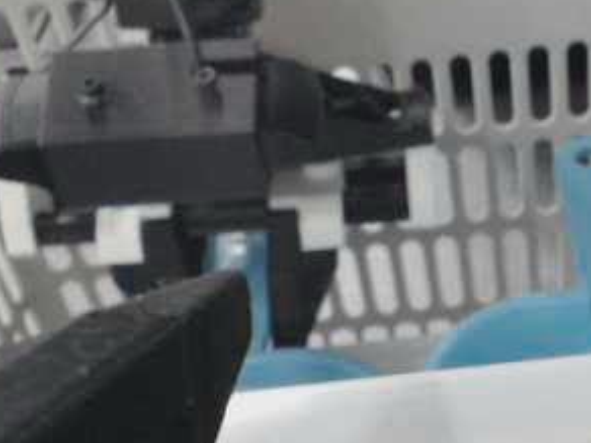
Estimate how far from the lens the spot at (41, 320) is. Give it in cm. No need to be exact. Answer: 56
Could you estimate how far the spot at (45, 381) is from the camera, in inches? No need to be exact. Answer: 4
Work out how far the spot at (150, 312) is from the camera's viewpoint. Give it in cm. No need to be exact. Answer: 13
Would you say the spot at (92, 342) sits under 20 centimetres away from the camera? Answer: yes
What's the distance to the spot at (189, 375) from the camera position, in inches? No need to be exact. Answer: 5
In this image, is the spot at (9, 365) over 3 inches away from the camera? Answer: yes
